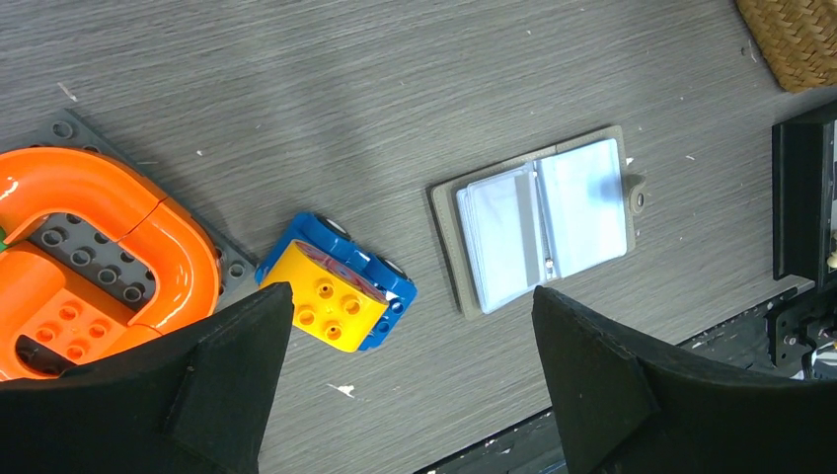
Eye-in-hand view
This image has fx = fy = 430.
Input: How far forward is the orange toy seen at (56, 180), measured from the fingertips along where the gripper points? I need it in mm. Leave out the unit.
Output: 74
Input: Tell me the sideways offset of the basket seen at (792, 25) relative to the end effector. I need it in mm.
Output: 290 to the right
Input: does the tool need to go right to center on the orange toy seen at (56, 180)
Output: nope
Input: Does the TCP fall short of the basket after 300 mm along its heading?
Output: nope
